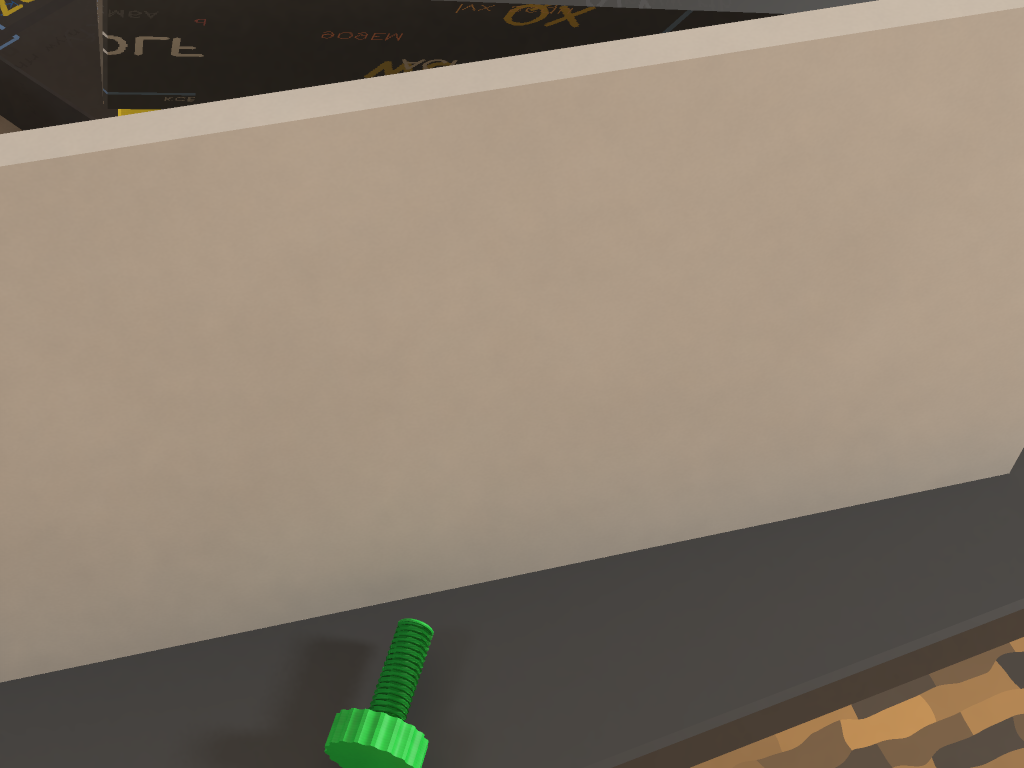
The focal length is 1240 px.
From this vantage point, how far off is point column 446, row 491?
30.3 cm.

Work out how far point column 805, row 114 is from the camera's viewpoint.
23.0 cm.

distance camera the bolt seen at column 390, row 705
30.5 cm.

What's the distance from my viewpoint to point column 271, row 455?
27.5 cm.

